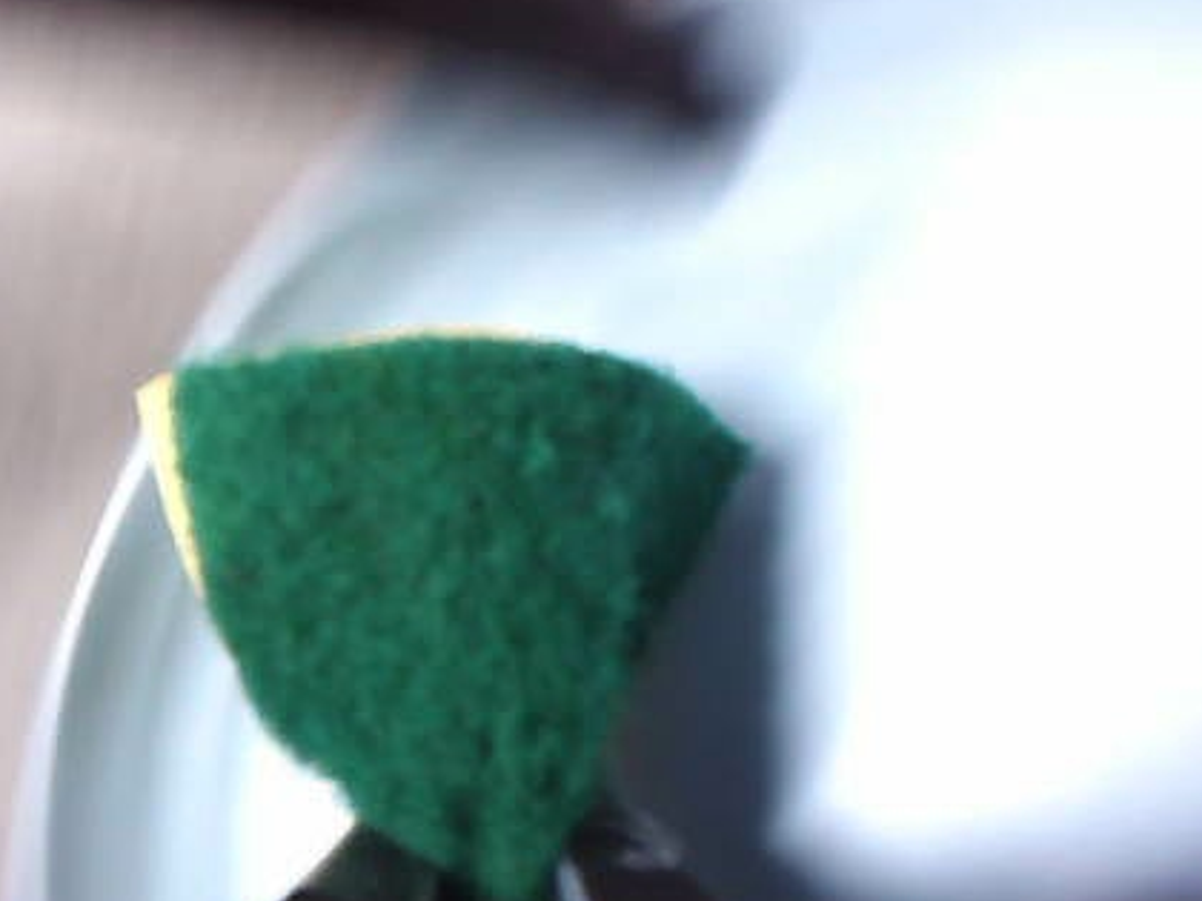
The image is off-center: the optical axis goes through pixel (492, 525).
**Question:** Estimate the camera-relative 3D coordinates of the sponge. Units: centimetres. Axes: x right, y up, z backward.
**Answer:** (-0.4, -0.1, -11.4)

